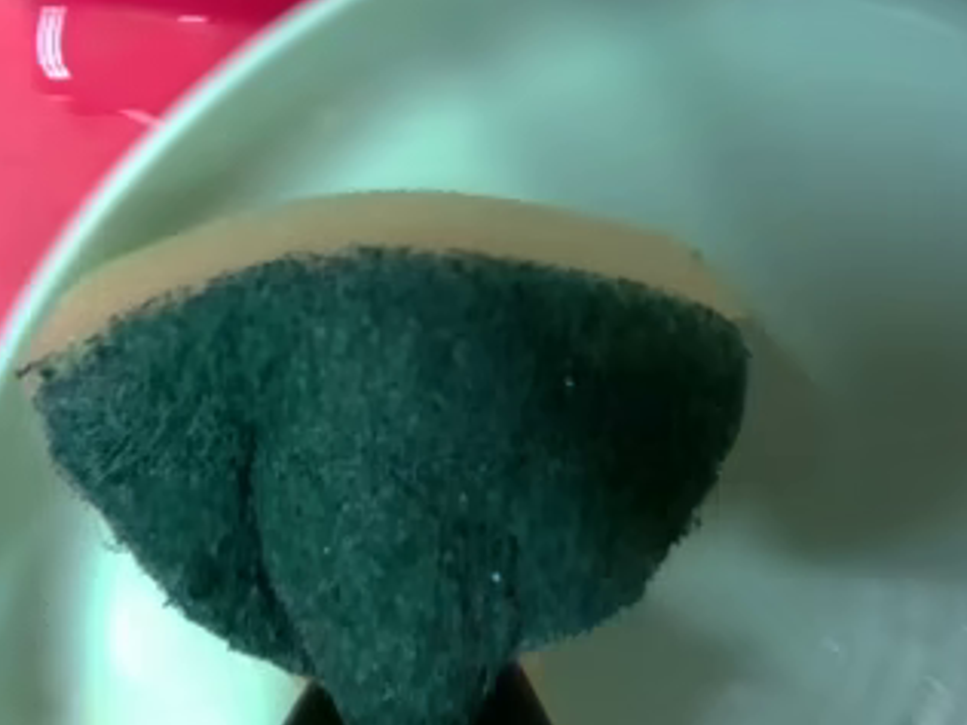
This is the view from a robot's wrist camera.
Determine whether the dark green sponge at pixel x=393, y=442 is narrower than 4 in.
yes

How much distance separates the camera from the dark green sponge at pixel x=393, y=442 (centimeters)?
Somewhere near 7.2 cm.

